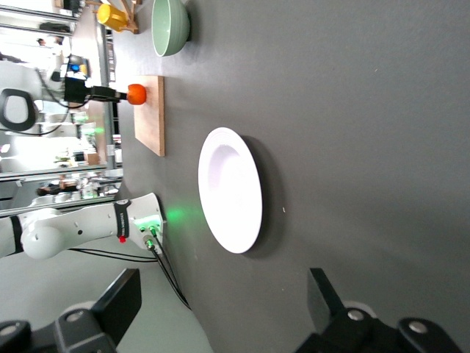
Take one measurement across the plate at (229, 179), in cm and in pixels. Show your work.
True size ≈ 21.6 cm
Edges: (221, 127), (239, 253)
Apparent size = √((239 - 221)² + (253 - 127)²) = 127 px
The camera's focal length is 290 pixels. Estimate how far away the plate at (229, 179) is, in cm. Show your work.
Distance = focal length · true size / apparent size = 290 · 21.6 / 127 = 49.3 cm
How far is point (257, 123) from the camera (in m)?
0.456
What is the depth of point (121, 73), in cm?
128.3
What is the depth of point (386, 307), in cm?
29.6
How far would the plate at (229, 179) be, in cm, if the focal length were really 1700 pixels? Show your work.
Distance = focal length · true size / apparent size = 1700 · 21.6 / 127 = 289.1 cm
